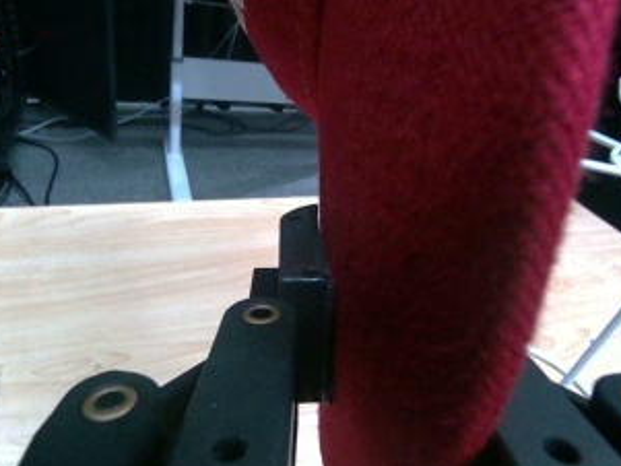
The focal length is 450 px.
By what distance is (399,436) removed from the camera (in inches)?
2.70

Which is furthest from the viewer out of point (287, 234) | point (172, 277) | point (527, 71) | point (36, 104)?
point (36, 104)

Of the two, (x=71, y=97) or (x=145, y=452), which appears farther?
(x=71, y=97)

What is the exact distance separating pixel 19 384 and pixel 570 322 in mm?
476

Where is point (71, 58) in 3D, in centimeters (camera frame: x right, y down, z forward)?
(-79.3, -57.8, 143.6)

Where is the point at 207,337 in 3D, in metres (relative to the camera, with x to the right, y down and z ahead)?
(-0.080, 0.080, 0.342)

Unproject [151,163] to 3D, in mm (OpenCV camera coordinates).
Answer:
(-584, -254, 1617)

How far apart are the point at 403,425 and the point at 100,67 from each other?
156.2 centimetres

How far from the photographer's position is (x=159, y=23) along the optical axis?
5.694ft

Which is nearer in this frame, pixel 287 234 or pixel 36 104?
pixel 287 234

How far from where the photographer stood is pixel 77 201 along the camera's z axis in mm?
1364

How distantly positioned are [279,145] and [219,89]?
43.1 centimetres

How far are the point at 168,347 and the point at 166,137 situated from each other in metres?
1.616

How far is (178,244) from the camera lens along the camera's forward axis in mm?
420

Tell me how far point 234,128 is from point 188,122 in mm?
200

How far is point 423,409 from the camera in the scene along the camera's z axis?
6.3 centimetres

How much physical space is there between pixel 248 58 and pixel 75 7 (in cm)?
63.3

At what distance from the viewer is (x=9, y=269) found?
352 millimetres

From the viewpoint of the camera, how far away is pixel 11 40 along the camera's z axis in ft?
4.908

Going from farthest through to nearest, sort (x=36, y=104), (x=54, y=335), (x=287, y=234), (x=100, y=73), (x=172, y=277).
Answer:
(x=36, y=104) → (x=100, y=73) → (x=172, y=277) → (x=54, y=335) → (x=287, y=234)

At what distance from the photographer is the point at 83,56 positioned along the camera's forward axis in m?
1.397

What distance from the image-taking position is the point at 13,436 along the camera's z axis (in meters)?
0.254

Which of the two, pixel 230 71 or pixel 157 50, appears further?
pixel 157 50
